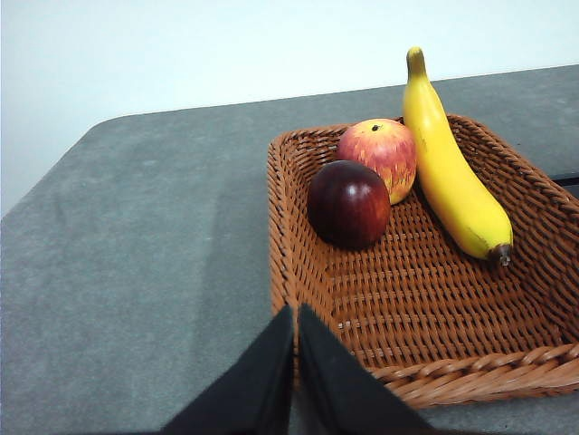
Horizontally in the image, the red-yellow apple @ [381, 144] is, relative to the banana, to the left.
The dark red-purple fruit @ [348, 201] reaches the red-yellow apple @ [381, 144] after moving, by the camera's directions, 3.1 centimeters right, 4.8 centimeters up and 3.9 centimeters forward.
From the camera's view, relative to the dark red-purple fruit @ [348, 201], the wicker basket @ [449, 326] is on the right.
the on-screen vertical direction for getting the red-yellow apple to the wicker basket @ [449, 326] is down
